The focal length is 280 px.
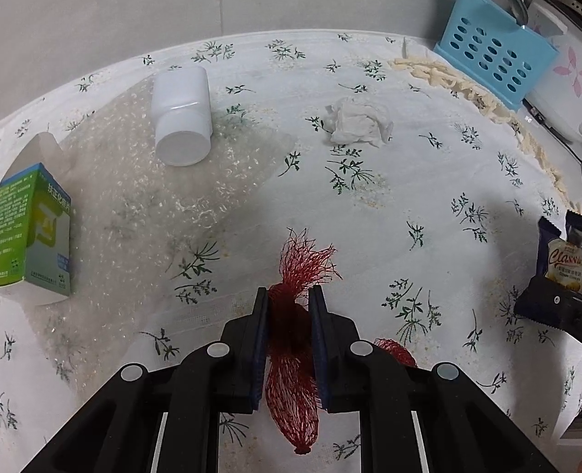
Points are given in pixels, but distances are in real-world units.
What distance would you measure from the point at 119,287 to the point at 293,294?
11.0 centimetres

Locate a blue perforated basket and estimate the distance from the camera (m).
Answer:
(495, 51), 0.237 m

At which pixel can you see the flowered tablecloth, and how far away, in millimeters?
(405, 185), 202 millimeters

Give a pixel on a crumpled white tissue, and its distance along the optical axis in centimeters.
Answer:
[357,124], 19.3 centimeters

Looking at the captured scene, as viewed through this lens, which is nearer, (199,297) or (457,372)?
(457,372)

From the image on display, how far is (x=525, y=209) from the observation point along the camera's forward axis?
8.33 inches

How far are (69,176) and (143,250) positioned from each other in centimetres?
10.4

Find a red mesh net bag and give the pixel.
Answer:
(292, 369)

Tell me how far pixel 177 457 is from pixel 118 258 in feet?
0.485

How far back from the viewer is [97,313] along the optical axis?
14.0 cm

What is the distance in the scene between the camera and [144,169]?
181 mm

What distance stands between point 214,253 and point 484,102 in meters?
0.344

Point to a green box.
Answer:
[30, 233]

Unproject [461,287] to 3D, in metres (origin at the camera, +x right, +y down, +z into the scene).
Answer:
(0.121, 0.036, 0.172)

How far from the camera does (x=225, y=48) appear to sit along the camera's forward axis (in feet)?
0.841

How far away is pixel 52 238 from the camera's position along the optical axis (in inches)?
4.99

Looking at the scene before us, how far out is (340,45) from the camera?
0.284 meters

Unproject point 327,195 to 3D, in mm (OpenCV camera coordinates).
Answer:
(25, -28, 191)

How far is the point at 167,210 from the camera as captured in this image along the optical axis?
172 millimetres

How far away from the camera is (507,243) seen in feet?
0.628

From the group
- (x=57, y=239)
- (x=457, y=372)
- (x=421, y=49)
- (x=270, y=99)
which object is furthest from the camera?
(x=421, y=49)

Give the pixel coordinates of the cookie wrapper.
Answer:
(570, 257)

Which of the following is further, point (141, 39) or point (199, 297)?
point (141, 39)
